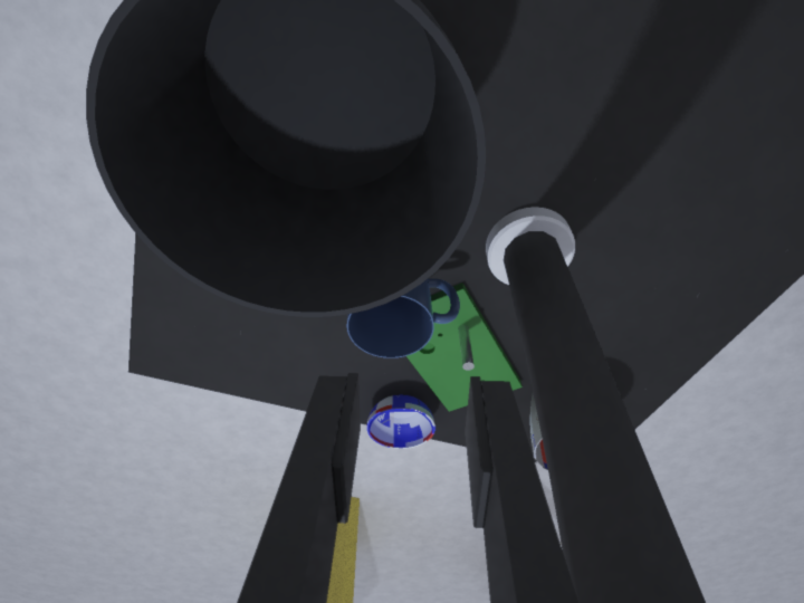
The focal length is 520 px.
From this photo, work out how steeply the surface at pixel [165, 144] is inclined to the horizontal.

about 84 degrees

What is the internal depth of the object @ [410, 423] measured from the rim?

about 3.7 cm

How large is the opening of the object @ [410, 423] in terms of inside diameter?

about 8.7 cm

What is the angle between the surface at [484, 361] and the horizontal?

about 0 degrees

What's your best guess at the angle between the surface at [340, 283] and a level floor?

about 86 degrees

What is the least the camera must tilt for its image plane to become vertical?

about 50 degrees

